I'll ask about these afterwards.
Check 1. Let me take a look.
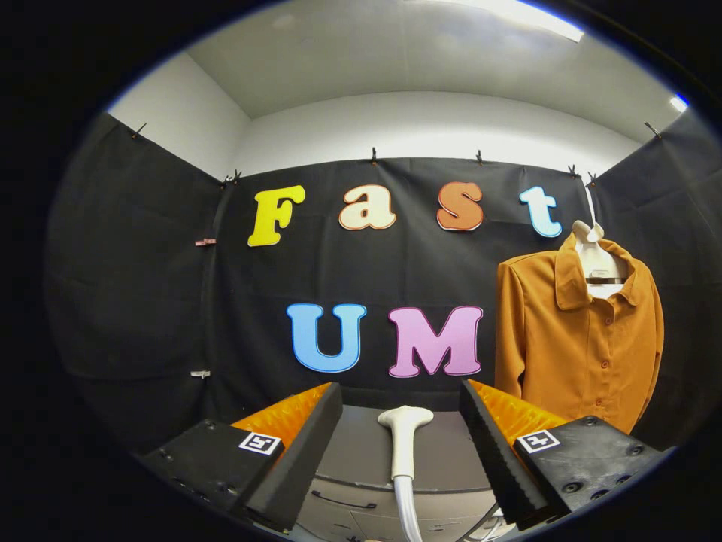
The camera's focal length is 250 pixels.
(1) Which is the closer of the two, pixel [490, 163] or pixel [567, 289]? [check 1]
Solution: pixel [567, 289]
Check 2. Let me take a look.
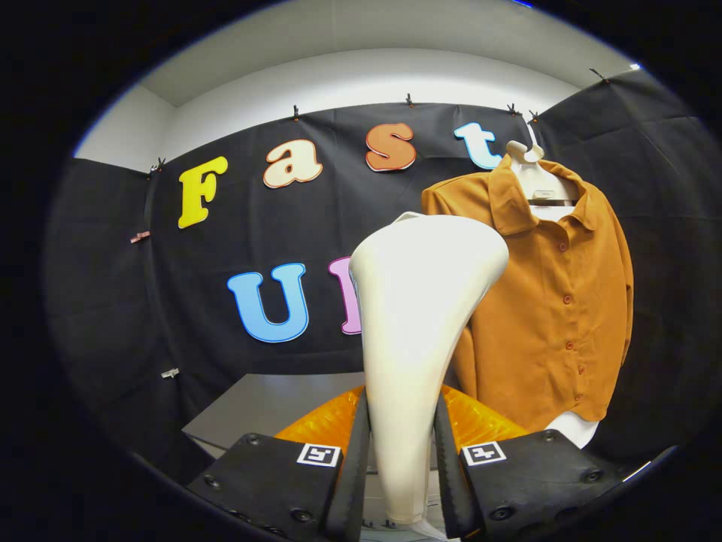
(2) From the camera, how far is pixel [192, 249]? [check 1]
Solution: approximately 991 millimeters
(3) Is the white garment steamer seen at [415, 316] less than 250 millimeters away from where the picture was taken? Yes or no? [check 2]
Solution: yes
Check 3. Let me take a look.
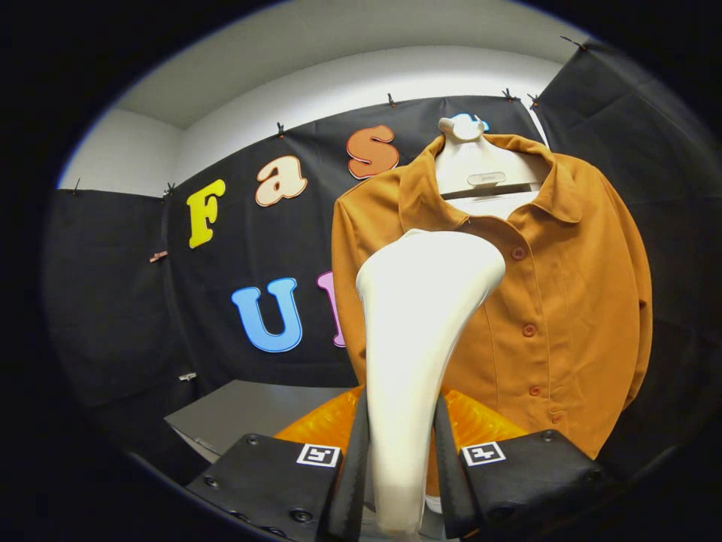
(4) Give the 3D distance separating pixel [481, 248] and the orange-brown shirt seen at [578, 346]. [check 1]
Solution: approximately 669 millimeters
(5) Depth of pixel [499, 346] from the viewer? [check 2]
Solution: approximately 313 millimeters
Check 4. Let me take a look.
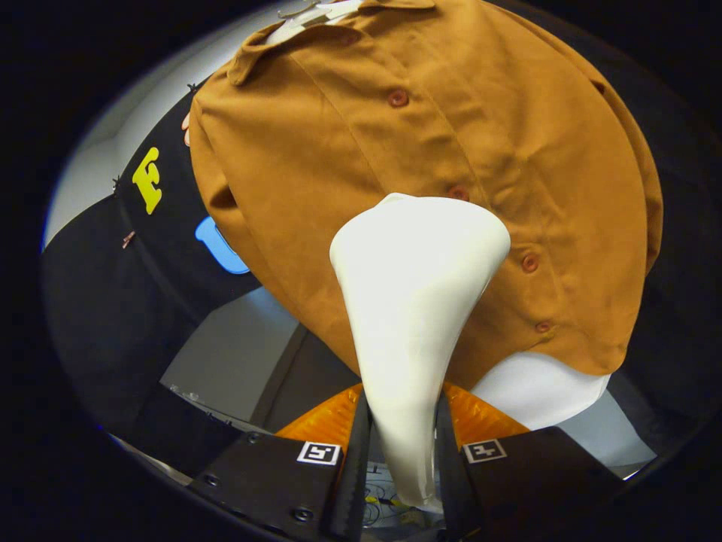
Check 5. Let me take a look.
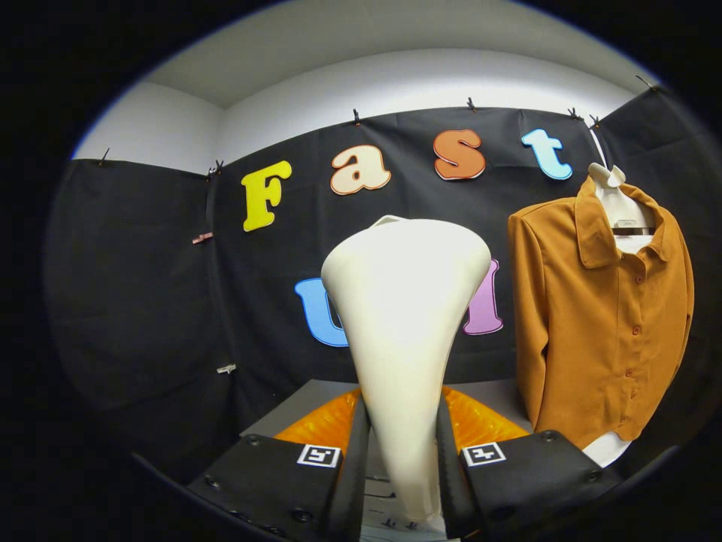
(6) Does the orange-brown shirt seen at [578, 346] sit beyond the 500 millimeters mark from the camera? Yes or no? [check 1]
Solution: no
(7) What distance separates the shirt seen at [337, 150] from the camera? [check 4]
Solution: approximately 171 millimeters
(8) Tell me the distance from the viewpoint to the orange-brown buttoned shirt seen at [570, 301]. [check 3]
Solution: approximately 203 millimeters
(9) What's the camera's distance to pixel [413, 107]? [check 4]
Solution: approximately 134 millimeters
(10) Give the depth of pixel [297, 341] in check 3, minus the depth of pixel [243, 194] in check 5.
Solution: -140 millimeters
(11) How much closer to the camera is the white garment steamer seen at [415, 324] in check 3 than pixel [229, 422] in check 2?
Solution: 236 millimeters
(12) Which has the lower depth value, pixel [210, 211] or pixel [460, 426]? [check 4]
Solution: pixel [460, 426]
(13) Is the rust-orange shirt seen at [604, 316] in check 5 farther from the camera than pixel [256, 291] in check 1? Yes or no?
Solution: no
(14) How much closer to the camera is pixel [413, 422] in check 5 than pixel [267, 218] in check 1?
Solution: 984 millimeters
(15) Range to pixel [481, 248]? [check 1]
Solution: approximately 892 millimeters
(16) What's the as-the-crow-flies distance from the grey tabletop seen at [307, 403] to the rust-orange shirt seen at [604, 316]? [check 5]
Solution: approximately 640 millimeters
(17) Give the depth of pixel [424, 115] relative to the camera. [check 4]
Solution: approximately 136 millimeters
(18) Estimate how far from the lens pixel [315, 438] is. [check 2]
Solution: approximately 77 millimeters
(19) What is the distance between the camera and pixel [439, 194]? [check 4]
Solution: approximately 164 millimeters
